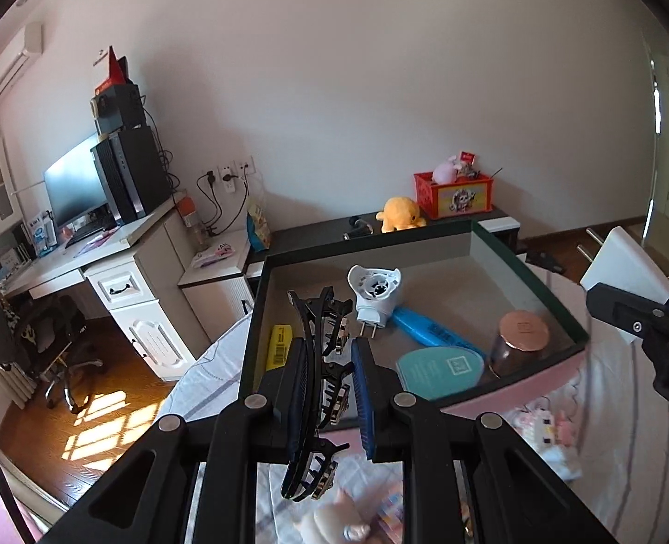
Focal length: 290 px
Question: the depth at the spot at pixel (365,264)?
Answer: 14.2 inches

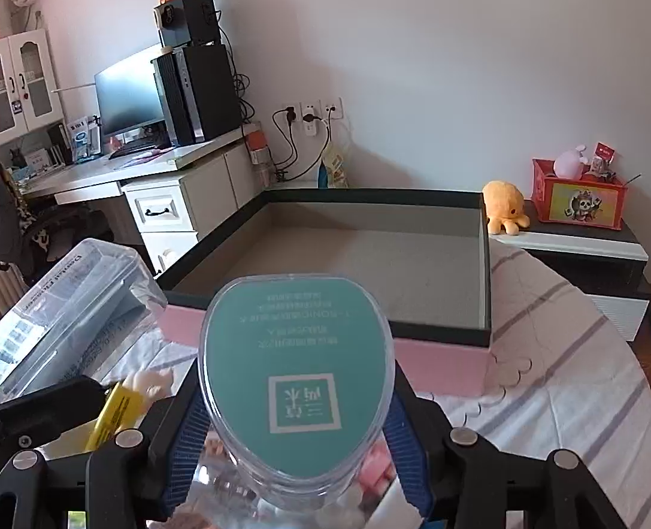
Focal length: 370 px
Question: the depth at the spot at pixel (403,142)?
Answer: 51.6 inches

